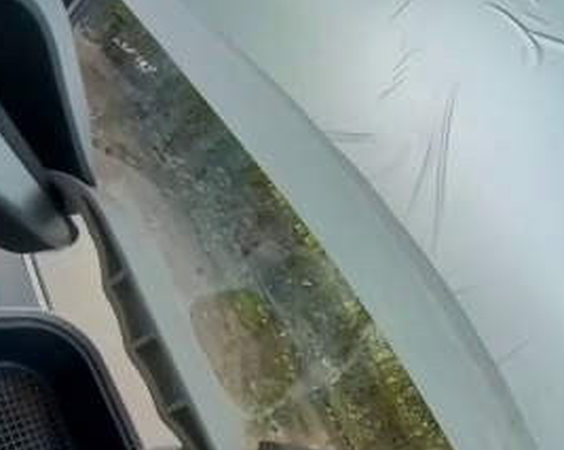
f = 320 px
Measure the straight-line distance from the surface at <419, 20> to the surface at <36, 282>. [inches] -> 20.2
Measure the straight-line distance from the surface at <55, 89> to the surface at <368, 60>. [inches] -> 7.7
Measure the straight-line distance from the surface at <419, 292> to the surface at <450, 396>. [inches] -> 2.7
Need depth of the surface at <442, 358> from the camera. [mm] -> 178
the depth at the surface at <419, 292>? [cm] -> 18.9
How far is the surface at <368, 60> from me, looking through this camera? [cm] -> 22.0
